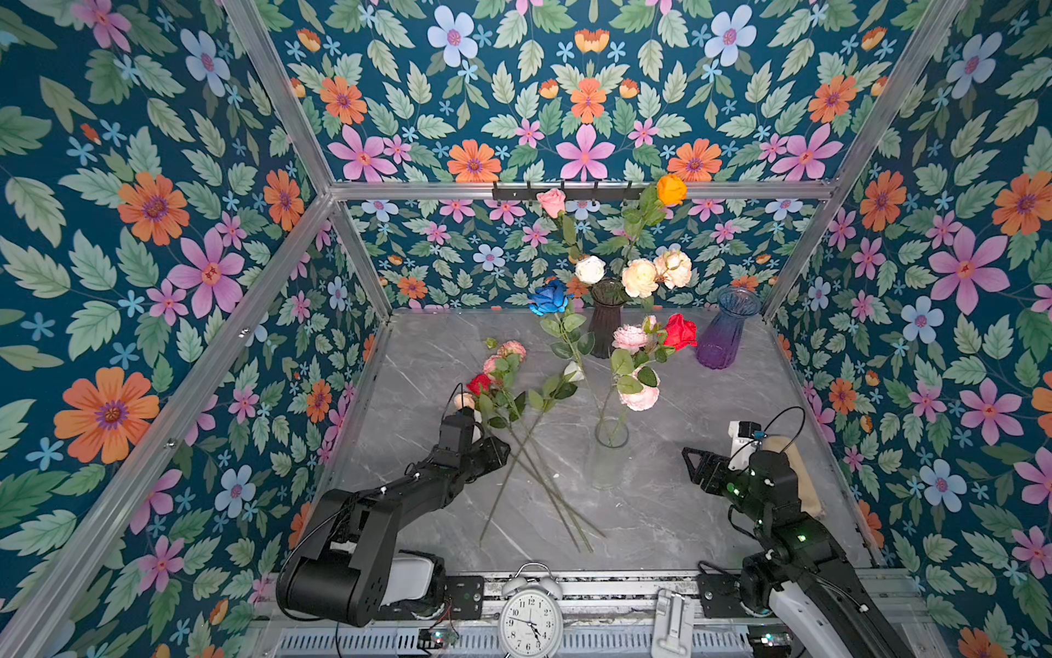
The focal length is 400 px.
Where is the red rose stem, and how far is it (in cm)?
(680, 333), 59.5 cm
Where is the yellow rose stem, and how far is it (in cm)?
(671, 189), 86.1 cm
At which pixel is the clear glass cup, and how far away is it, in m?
(611, 436), 0.789 m
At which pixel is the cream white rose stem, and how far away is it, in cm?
(565, 384), 102.7 cm
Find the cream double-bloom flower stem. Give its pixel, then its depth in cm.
(641, 277), 77.6 cm
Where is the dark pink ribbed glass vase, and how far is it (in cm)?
(606, 296), 93.0 cm
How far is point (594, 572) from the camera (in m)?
0.78
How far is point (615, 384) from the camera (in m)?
0.67
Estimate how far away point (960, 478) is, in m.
0.68
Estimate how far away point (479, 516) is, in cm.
84.9
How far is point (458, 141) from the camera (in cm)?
87.1
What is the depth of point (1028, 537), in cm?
58.5
